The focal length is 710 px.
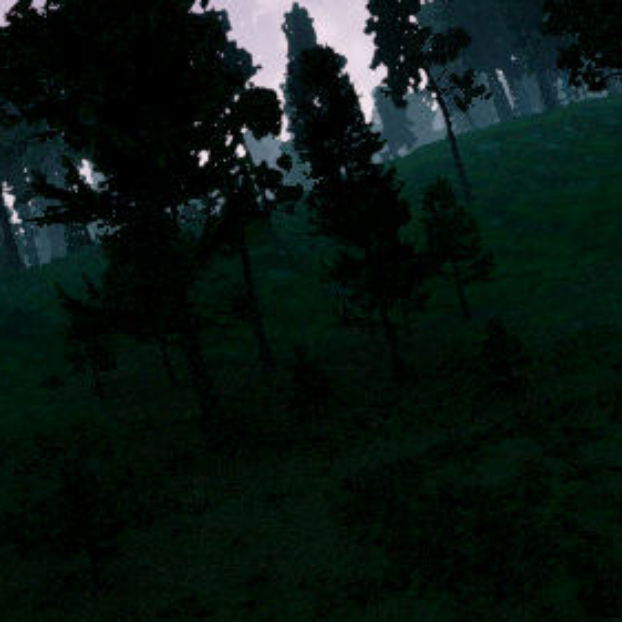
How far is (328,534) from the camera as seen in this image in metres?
21.0

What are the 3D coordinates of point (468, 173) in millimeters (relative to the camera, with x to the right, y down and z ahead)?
(16535, -15086, 78163)

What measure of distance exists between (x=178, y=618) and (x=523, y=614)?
307 inches

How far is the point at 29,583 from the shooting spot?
20.2 meters

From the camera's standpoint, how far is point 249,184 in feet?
100

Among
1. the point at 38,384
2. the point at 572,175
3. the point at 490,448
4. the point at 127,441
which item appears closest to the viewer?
the point at 490,448

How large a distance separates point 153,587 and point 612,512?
11.7 m

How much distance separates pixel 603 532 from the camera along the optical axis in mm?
17975

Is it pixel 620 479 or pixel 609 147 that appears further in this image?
pixel 609 147

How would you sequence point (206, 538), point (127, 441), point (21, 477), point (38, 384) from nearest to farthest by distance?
point (206, 538)
point (21, 477)
point (127, 441)
point (38, 384)

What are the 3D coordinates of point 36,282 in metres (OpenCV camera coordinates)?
(-28.75, -3.04, 70.83)

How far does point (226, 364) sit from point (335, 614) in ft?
93.3

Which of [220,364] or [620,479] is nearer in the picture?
[620,479]

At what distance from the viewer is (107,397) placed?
140 ft

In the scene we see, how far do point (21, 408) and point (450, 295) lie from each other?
3079 cm

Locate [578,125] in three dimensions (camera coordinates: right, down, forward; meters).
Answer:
(28.98, -20.79, 80.74)

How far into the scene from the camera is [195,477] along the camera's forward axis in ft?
92.9

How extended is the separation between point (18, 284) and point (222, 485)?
5265 cm

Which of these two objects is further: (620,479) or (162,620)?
(620,479)

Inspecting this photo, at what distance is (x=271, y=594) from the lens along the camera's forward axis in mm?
17979

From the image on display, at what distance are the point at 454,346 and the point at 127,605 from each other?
947 inches

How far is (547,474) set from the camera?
21.9m

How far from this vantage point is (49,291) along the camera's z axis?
68.3 m
